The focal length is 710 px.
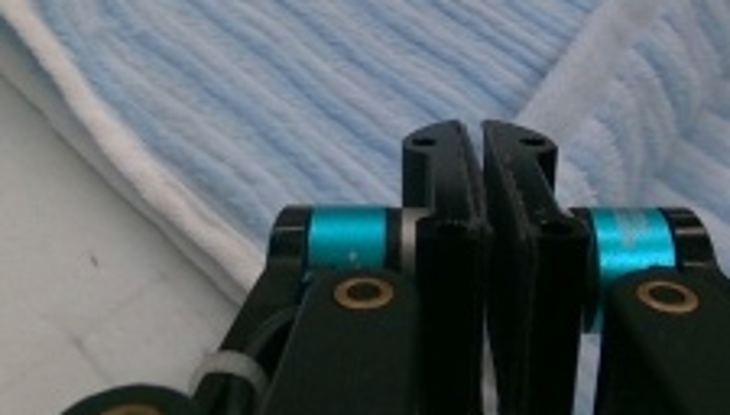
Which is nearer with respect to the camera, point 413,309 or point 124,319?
point 413,309

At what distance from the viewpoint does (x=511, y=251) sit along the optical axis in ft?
0.268

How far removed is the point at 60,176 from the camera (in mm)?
159

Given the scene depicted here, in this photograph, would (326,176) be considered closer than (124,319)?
No

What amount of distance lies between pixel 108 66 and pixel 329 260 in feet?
0.405

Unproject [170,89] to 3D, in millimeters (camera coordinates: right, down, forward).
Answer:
(-49, -30, 180)

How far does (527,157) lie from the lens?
92 mm

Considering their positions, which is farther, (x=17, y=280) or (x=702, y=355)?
(x=17, y=280)

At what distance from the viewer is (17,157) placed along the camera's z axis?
16.1cm

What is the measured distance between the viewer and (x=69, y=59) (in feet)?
0.545

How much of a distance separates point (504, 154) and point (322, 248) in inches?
1.11

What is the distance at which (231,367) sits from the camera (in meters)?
0.067

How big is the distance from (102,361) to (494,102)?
11.7 centimetres

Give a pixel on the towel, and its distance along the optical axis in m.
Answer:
(251, 4), 0.205 m

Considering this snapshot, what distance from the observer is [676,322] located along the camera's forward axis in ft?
0.216

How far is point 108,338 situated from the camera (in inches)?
5.44

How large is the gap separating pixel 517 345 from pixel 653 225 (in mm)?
21

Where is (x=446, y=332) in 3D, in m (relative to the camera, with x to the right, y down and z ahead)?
(0.009, 0.014, 0.080)
